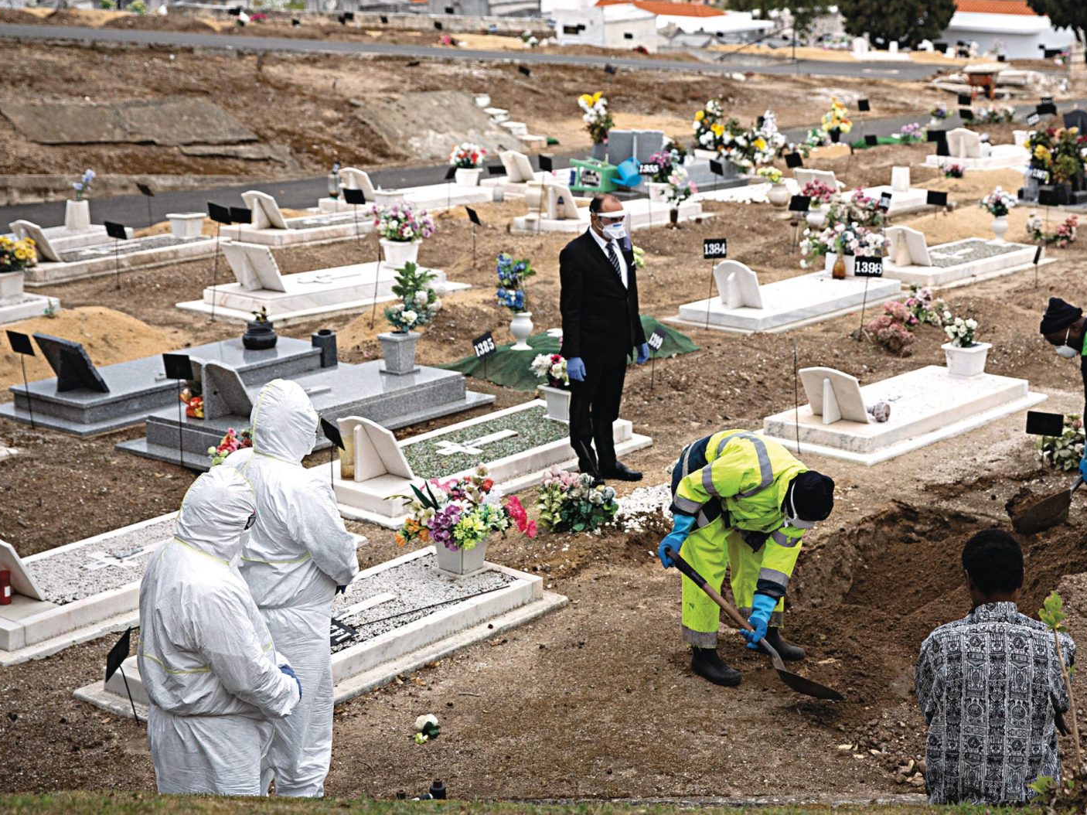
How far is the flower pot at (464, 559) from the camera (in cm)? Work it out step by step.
Edges: (436, 559), (485, 557)
Actual size: about 30.0 cm
Size in the image = sqrt((485 - 436)^2 + (559 - 557)^2) = 49 px
Focal length: about 1520 px
Distance from the camera = focal length * actual size / size in the image = 1520 * 30.0 / 49 = 930.6 cm
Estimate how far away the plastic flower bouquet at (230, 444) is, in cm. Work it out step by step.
Edges: (208, 455), (251, 431)
Actual size: about 31.2 cm
Size in the image = sqrt((251 - 208)^2 + (455 - 431)^2) = 49 px
Distance from the camera = focal length * actual size / size in the image = 1520 * 31.2 / 49 = 967.8 cm
